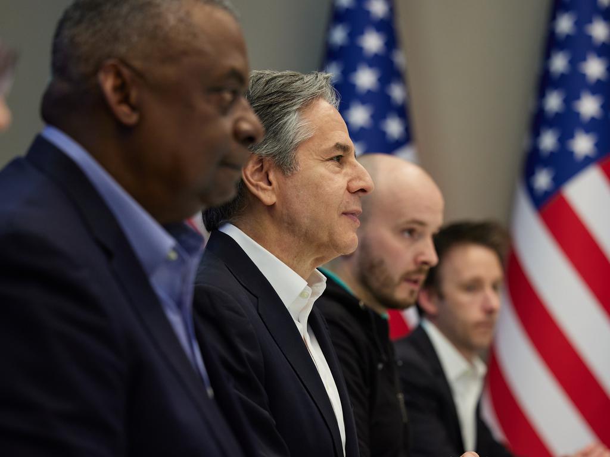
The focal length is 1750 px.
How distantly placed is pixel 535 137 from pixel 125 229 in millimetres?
6711

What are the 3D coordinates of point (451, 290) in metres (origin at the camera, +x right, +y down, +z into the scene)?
(0.61, 0.26, 7.29)

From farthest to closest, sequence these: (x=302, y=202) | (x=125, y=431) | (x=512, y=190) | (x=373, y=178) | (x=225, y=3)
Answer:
(x=512, y=190) → (x=373, y=178) → (x=302, y=202) → (x=225, y=3) → (x=125, y=431)

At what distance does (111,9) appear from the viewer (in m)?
2.18

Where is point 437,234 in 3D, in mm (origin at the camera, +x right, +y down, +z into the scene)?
(568, 24, 7518)

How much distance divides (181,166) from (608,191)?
6415mm

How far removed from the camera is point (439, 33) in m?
9.13

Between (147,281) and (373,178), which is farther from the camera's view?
(373,178)

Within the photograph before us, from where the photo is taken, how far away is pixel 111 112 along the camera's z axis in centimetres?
213

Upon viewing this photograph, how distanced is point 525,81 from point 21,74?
2.89m

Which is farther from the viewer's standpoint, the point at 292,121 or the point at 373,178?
the point at 373,178

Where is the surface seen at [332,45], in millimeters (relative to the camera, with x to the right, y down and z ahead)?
(132, -875, 8379)

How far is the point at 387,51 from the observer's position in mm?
8472

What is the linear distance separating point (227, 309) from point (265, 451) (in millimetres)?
337

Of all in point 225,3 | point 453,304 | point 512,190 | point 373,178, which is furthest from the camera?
point 512,190

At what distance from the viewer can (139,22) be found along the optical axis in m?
2.16

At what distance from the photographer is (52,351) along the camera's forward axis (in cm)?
181

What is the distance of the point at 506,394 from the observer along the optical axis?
8418mm

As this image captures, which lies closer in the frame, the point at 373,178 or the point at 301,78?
the point at 301,78

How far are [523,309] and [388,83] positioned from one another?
1278mm

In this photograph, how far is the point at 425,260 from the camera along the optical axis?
574 centimetres

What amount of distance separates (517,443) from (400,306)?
2825 mm

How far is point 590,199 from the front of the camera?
8.46m
